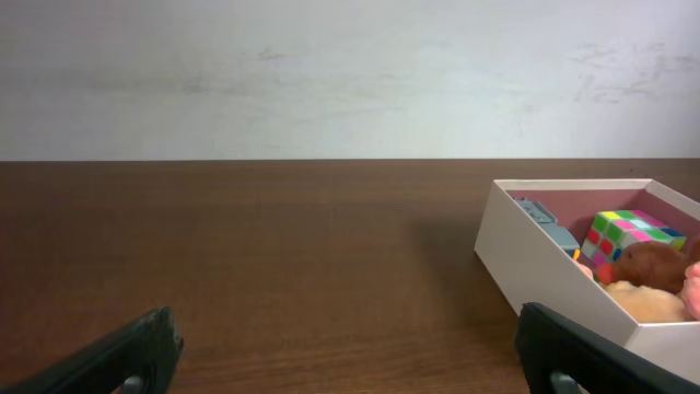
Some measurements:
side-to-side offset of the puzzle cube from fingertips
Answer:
0.286 meters right
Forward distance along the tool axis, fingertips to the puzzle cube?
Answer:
0.248 meters
